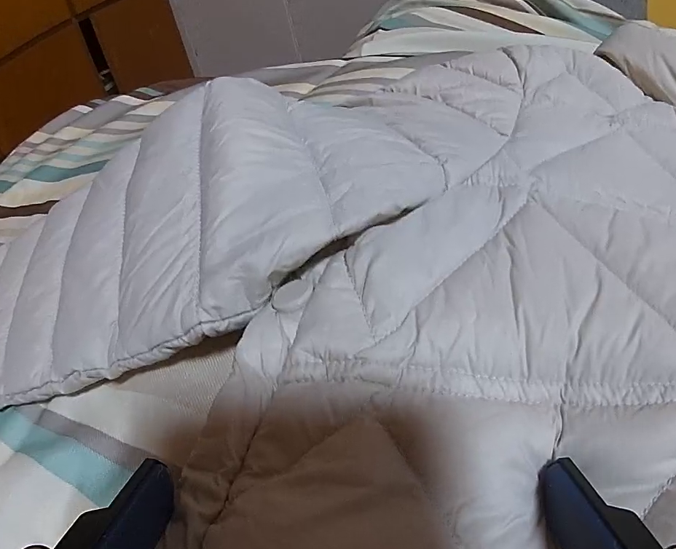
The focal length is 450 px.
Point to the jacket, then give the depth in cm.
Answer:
(541, 234), 14.4 cm

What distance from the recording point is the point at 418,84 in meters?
0.24

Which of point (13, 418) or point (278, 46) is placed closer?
point (13, 418)

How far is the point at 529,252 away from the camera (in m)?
0.14

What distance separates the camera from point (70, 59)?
970 millimetres

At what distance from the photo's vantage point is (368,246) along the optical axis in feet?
0.48

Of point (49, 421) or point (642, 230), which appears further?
point (49, 421)

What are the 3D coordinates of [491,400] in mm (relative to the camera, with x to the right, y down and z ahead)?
(39, 31, 106)

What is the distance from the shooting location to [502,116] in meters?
0.21

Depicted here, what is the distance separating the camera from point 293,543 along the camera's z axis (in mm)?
89

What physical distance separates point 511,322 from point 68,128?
0.55 metres

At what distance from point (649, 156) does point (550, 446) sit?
0.528ft

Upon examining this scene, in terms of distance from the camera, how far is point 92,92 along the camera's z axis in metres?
1.07

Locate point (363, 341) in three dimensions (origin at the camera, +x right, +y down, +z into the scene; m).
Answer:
(0.007, 0.018, 0.124)

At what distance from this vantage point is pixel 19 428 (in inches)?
6.55

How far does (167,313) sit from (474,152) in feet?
0.46

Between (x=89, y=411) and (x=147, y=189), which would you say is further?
(x=147, y=189)
